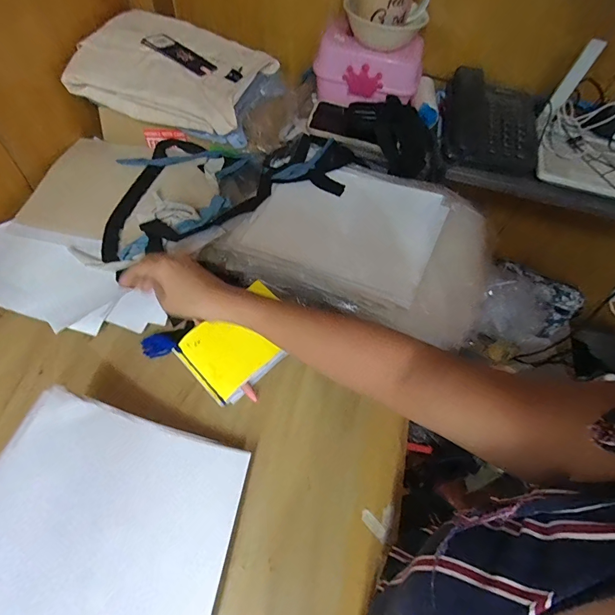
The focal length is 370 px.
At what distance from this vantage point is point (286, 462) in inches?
16.95

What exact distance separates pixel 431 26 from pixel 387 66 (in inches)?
20.30

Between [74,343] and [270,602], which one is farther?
[74,343]

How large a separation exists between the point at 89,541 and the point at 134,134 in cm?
61.0

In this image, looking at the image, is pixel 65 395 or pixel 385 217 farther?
pixel 385 217

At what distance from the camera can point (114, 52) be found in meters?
0.57

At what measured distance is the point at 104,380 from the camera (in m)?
0.46

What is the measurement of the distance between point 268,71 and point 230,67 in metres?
0.08

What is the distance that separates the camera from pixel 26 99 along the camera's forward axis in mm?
538

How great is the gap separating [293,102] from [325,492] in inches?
24.06

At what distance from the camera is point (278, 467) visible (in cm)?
42.7

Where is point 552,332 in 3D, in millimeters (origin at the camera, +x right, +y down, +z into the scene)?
(656, 68, 1003)

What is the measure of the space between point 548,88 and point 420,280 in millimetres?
737

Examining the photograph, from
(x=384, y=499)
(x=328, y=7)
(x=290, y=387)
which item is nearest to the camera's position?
(x=384, y=499)

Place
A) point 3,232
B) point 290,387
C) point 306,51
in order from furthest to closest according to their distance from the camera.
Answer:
1. point 306,51
2. point 3,232
3. point 290,387

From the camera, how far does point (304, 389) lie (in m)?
0.47

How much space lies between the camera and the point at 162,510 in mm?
343

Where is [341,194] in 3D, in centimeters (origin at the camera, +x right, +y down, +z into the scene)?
(5.5, -18.1, 60.2)

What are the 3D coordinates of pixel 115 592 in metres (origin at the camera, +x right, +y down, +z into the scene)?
(-0.155, 0.230, 0.302)

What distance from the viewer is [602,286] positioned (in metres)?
0.97

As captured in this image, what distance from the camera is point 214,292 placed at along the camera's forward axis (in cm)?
37.4

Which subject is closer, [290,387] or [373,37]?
[290,387]

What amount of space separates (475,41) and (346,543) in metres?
1.06
